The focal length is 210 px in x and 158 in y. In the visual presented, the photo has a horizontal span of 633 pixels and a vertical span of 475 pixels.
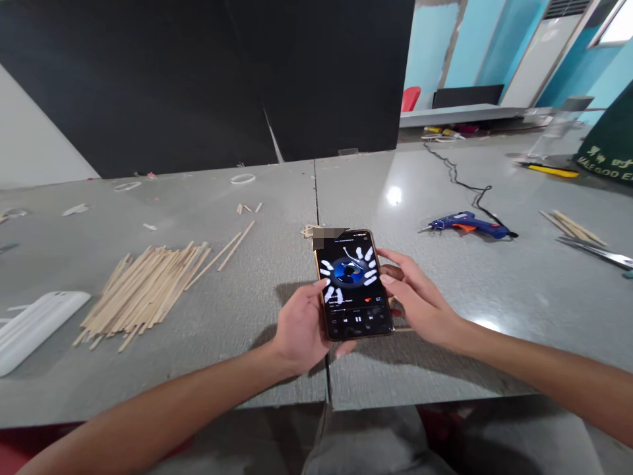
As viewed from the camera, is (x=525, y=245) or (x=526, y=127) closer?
(x=525, y=245)

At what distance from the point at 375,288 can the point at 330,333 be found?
0.085m

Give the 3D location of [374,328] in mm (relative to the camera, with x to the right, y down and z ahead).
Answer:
(67, 138, 243)

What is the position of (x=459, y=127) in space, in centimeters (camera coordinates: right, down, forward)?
(65.8, -67.3, 93.7)

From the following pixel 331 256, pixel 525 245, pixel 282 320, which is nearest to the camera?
pixel 282 320

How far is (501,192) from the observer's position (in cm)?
51.3

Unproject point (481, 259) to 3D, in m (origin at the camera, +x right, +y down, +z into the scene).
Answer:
(0.296, 0.053, 0.363)

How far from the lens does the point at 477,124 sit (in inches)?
36.75

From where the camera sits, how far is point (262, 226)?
533 millimetres

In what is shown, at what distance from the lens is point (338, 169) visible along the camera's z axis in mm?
746

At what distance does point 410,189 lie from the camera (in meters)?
0.583

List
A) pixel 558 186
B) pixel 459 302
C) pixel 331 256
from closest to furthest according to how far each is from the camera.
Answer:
pixel 331 256 < pixel 459 302 < pixel 558 186

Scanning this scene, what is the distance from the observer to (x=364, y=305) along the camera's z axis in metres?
0.251

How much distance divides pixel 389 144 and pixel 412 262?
78.6cm

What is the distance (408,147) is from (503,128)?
474 millimetres

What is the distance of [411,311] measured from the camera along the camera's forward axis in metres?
0.214

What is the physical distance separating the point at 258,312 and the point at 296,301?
0.149 metres

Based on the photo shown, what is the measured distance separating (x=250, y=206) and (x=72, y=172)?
3.125 feet

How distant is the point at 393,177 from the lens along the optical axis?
65.2cm

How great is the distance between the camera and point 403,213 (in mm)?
498

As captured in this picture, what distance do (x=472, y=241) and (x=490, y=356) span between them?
11.15 inches

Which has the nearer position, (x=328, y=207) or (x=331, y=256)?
(x=331, y=256)

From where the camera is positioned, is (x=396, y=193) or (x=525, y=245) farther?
(x=396, y=193)
